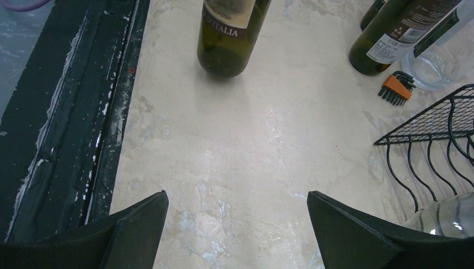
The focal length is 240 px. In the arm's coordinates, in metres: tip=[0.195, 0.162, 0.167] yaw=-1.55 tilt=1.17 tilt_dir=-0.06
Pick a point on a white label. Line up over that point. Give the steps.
White label: at (389, 50)
Spot straight below the gripper: (214, 223)
Error right in the picture ≈ 0.260 m
Error up in the picture ≈ 0.252 m
Picture right, in the arm's axes = (cos(yaw), sin(yaw)) = (cos(-1.55), sin(-1.55)) = (0.021, -1.000)
Picture up, in the arm's axes = (-sin(yaw), cos(yaw)) = (1.000, 0.021)
Move = error right · picture right + error up · picture up = 0.260 · (0.021, -1.000) + 0.252 · (1.000, 0.021) = (0.257, -0.255) m
Target = tip + move = (0.195, 0.162) + (0.257, -0.255) = (0.452, -0.093) m
Distance to move = √(0.257² + (-0.255)²) = 0.362 m
Lined up already (within 0.02 m)? 0.362 ≥ 0.02, so no
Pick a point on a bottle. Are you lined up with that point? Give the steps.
Bottle: at (232, 17)
Spot straight below the gripper: (214, 223)
Error right in the picture ≈ 0.002 m
Error up in the picture ≈ 0.200 m
Picture right, in the arm's axes = (cos(yaw), sin(yaw)) = (cos(-1.55), sin(-1.55)) = (0.021, -1.000)
Picture up, in the arm's axes = (-sin(yaw), cos(yaw)) = (1.000, 0.021)
Move = error right · picture right + error up · picture up = 0.002 · (0.021, -1.000) + 0.200 · (1.000, 0.021) = (0.200, 0.002) m
Target = tip + move = (0.195, 0.162) + (0.200, 0.002) = (0.395, 0.164) m
Distance to move = √(0.200² + 0.002²) = 0.200 m
Lined up (within 0.02 m)? 0.200 ≥ 0.02, so no
